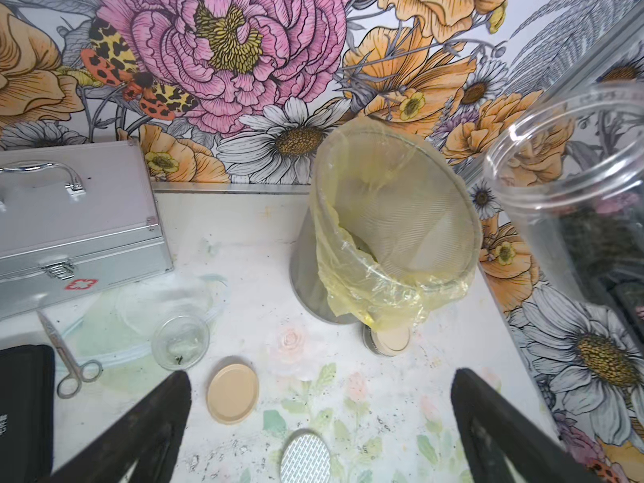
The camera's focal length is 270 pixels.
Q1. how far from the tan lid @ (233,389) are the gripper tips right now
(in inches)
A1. The gap is 16.3 inches.

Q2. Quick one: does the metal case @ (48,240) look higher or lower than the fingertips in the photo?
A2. In the photo, the metal case @ (48,240) appears higher than the fingertips.

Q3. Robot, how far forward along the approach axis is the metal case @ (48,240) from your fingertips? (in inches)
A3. Looks like 9.1 inches.

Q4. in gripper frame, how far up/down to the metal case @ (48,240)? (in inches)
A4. Go 2.7 inches down.

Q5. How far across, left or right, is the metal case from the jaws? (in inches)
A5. From here, 13.4 inches to the left.

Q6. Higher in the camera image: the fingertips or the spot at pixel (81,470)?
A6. In the camera image, the fingertips appear higher than the spot at pixel (81,470).

